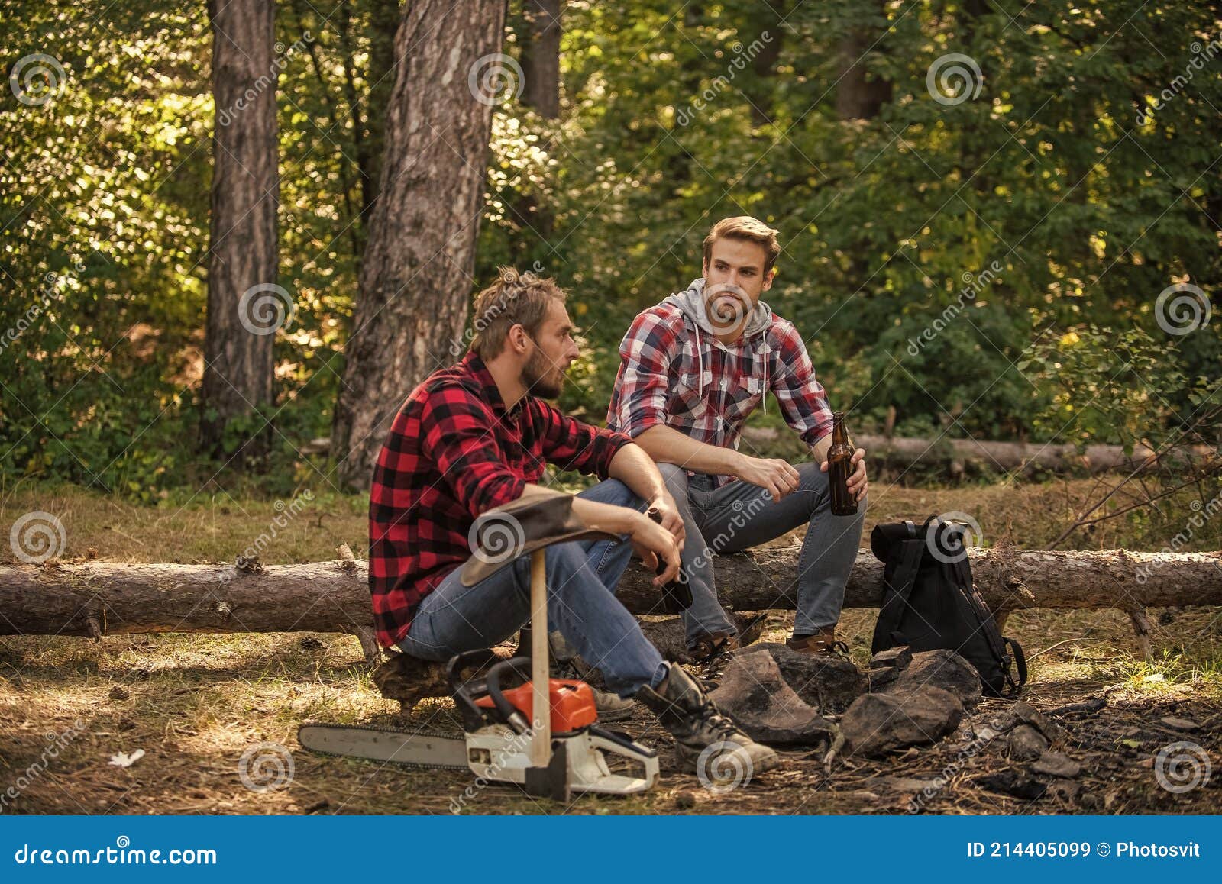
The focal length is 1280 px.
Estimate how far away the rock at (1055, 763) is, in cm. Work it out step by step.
Opposite edges: (1030, 763), (1080, 772)
True size ≈ 14.6 cm
Size in pixels = √((1080 - 1030)² + (772 - 763)²) = 51 px
Distance = focal length · true size / size in pixels = 1280 · 14.6 / 51 = 366.4 cm
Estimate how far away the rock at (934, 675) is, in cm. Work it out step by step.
Opposite edges: (901, 671), (983, 690)
True size ≈ 29.0 cm
Size in pixels = √((983 - 901)² + (690 - 671)²) = 84 px
Distance = focal length · true size / size in pixels = 1280 · 29.0 / 84 = 441.9 cm
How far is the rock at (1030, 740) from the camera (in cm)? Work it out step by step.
Opposite edges: (1006, 742), (1048, 742)
True size ≈ 12.6 cm
Size in pixels = 1048 - 1006 = 42 px
Distance = focal length · true size / size in pixels = 1280 · 12.6 / 42 = 384.0 cm
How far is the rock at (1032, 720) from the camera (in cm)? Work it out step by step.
Opposite edges: (994, 716), (1060, 730)
True size ≈ 20.8 cm
Size in pixels = √((1060 - 994)² + (730 - 716)²) = 67 px
Distance = focal length · true size / size in pixels = 1280 · 20.8 / 67 = 397.4 cm
